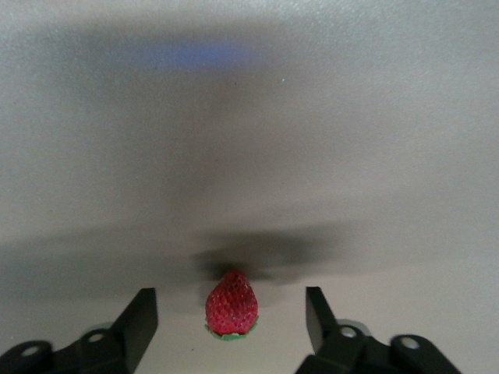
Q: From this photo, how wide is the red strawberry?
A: 0.028 m
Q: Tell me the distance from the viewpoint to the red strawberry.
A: 0.158 m
